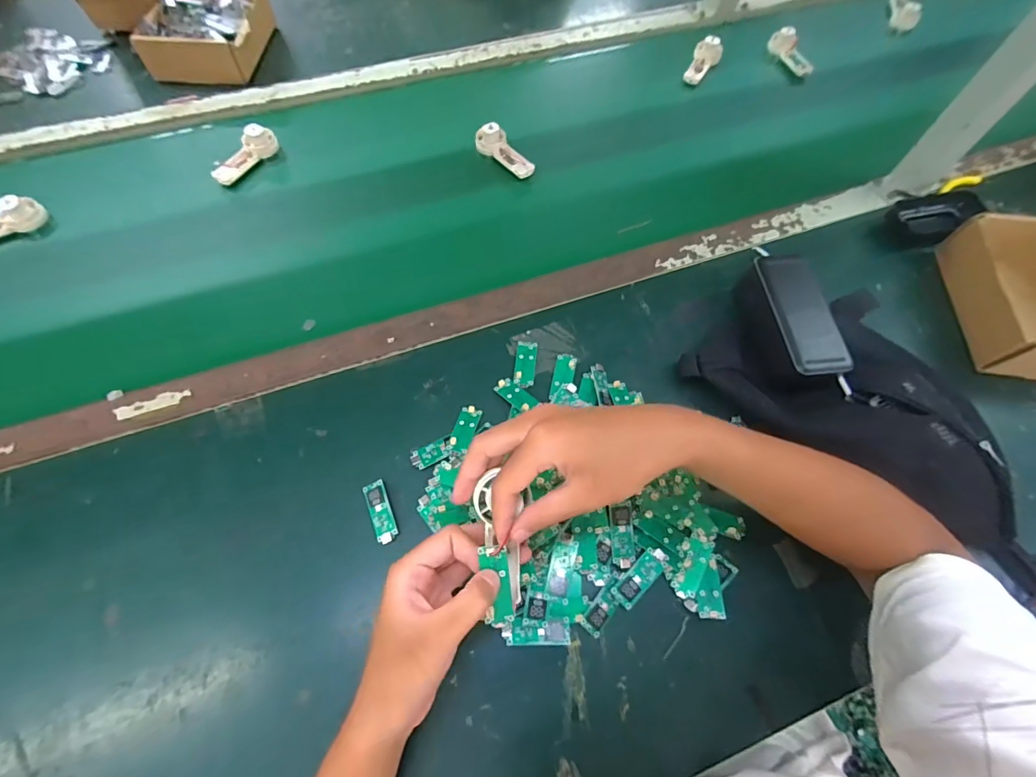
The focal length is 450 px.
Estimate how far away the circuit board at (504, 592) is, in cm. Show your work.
Edges: (492, 547), (500, 624)
Real span ~ 4.9 cm
Span in the image = sqrt((500 - 492)**2 + (624 - 547)**2) = 77 px
Depth = focal length * real span / span in the image = 450 * 4.9 / 77 = 28.6 cm
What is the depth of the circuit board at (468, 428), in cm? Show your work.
Edges: (474, 406), (455, 451)
Real span ~ 4.5 cm
Span in the image = sqrt((474 - 455)**2 + (451 - 406)**2) = 49 px
Depth = focal length * real span / span in the image = 450 * 4.5 / 49 = 41.3 cm
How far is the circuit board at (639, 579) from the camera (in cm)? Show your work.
Edges: (661, 552), (617, 602)
Real span ~ 5.3 cm
Span in the image = sqrt((661 - 617)**2 + (602 - 552)**2) = 67 px
Depth = focal length * real span / span in the image = 450 * 5.3 / 67 = 35.6 cm
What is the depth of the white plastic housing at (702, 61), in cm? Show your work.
Edges: (715, 35), (692, 86)
Real span ~ 8.4 cm
Span in the image = sqrt((715 - 692)**2 + (86 - 35)**2) = 56 px
Depth = focal length * real span / span in the image = 450 * 8.4 / 56 = 67.5 cm
